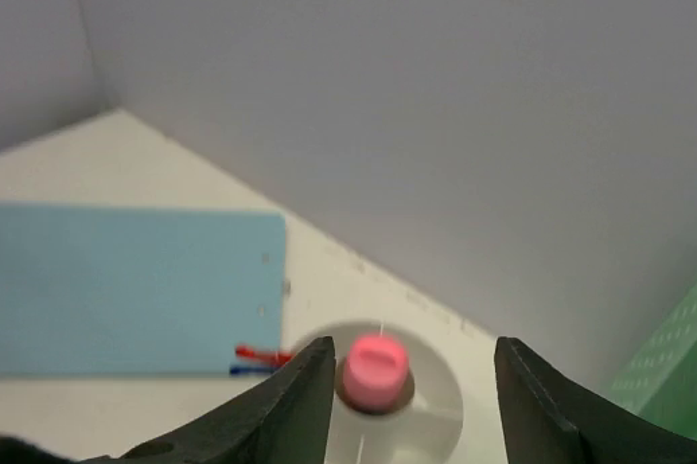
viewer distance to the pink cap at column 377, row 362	345 mm
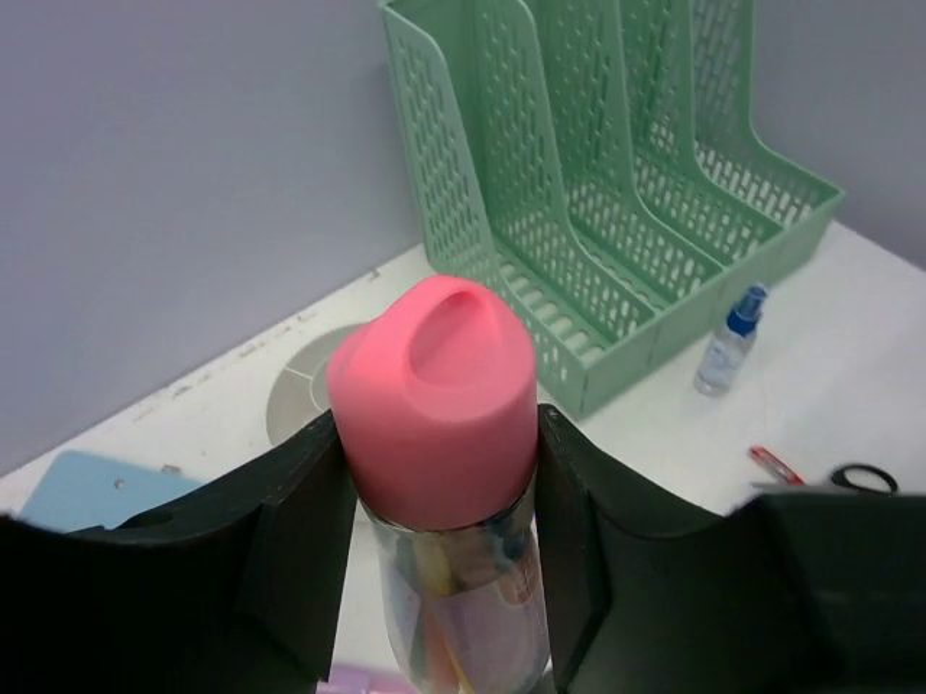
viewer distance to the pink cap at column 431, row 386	102 mm
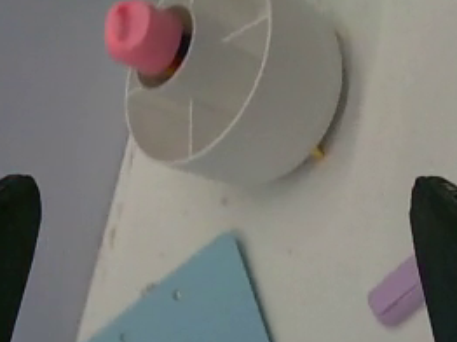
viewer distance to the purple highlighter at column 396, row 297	389 mm
